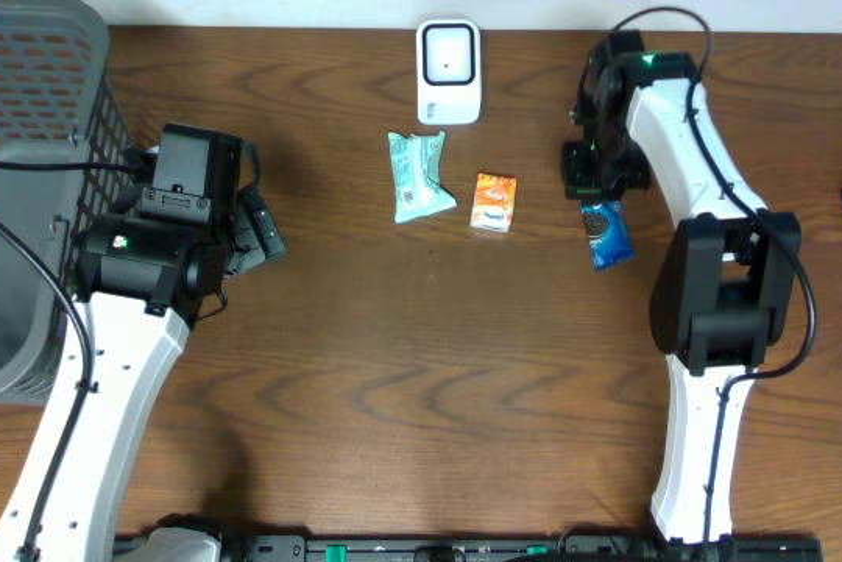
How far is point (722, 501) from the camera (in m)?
0.66
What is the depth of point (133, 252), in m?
0.46
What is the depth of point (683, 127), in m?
0.63
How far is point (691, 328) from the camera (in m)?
0.58
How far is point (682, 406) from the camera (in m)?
0.63
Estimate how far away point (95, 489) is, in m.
0.41
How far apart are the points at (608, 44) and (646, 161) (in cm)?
15.8
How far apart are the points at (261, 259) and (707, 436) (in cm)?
42.5
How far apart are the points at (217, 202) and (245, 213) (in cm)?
10.3
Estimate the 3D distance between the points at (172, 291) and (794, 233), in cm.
45.9
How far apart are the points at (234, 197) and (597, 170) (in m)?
0.46
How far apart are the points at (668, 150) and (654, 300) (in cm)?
13.3
